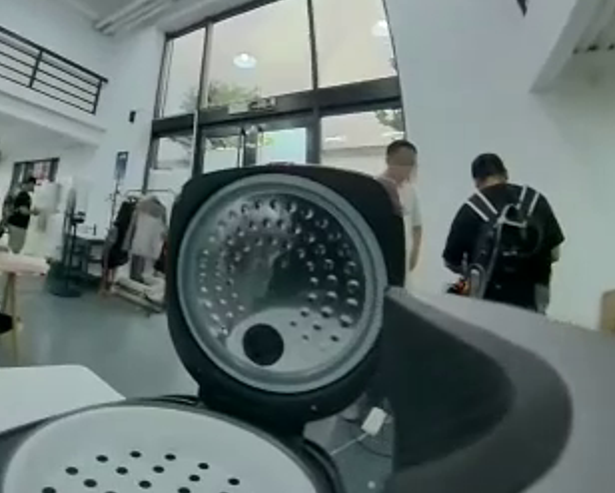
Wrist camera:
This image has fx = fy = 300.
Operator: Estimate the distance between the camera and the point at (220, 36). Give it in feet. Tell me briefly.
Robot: Depth: 12.1ft.
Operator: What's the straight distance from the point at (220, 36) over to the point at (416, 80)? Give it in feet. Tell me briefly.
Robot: About 9.6ft.
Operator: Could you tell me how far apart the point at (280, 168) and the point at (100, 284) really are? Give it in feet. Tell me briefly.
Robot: Best guess: 13.9ft.
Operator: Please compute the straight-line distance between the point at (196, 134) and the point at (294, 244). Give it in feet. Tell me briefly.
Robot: Roughly 12.9ft in a straight line.
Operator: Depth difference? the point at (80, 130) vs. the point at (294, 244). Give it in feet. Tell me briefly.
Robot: The point at (80, 130) is farther by 10.8ft.
